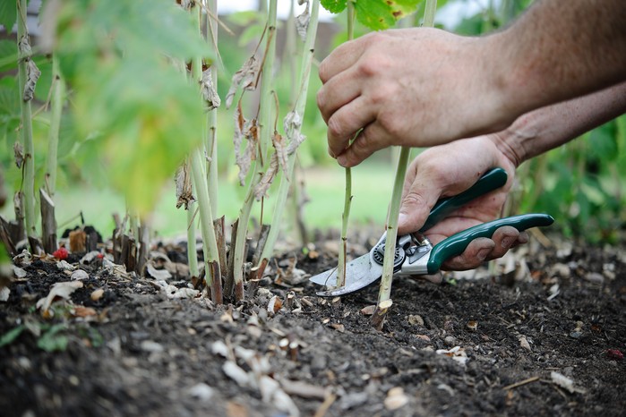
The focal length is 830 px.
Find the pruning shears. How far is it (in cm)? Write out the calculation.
Pixel: (422, 249)
Edge pixels: (318, 293), (547, 215)
Apparent size = √((547 − 318)² + (293 − 215)²) = 242 px
Real size ≈ 19.5 cm
Depth = focal length × real size ÷ apparent size = 830 × 19.5 ÷ 242 = 66.9 cm
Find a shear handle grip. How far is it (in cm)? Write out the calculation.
Pixel: (481, 232)
Edge pixels: (428, 259), (549, 215)
Apparent size = √((549 − 428)² + (259 − 215)²) = 129 px
Real size ≈ 10.3 cm
Depth = focal length × real size ÷ apparent size = 830 × 10.3 ÷ 129 = 66.3 cm
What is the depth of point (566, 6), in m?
0.520
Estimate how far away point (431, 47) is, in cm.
54.2
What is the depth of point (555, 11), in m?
0.522
